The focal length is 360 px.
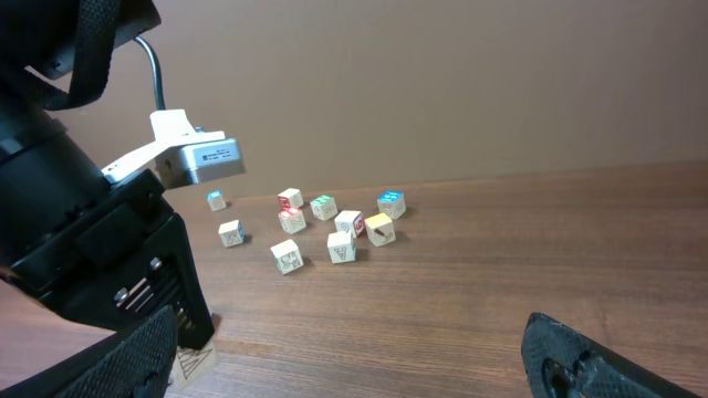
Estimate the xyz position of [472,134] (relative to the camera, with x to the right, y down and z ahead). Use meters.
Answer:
(0.194, -0.101, 0.569)

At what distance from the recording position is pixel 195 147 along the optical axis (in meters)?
0.205

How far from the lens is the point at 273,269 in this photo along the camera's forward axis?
48.1 centimetres

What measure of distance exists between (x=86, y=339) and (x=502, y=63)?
65.4cm

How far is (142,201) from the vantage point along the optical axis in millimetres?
167

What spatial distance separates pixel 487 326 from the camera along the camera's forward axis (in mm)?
318

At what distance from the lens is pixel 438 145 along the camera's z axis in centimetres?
59.4

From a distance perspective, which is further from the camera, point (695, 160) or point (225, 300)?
point (695, 160)

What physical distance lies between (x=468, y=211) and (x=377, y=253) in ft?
0.485

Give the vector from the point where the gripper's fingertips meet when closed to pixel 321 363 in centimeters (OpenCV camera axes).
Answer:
(-2.6, 11.4, 22.7)

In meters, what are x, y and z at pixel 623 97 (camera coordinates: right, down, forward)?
(0.372, -0.137, 0.483)

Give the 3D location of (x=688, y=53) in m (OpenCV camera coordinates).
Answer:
(0.420, -0.180, 0.442)

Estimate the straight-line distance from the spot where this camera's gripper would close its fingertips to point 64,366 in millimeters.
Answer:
60

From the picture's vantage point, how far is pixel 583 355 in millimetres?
71

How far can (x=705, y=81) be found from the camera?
17.72 inches

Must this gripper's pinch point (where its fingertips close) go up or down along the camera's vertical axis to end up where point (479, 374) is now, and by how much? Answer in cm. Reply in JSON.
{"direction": "down", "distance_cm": 10.3}

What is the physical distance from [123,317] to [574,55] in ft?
1.869

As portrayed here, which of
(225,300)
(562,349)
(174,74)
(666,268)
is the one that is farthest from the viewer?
(174,74)

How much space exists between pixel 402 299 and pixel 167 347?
310 millimetres

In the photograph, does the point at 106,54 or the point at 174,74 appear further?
the point at 174,74

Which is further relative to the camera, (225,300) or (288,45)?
(288,45)

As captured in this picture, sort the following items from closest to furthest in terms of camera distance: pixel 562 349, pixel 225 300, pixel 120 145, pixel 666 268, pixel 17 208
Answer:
pixel 562 349, pixel 17 208, pixel 666 268, pixel 225 300, pixel 120 145

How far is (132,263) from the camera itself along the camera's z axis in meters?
0.165

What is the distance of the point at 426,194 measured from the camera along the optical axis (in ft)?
1.917

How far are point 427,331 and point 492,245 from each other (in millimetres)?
148

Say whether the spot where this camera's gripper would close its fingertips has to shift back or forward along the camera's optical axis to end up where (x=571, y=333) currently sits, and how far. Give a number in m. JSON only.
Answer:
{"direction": "back", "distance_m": 0.017}

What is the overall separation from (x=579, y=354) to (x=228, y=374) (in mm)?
335
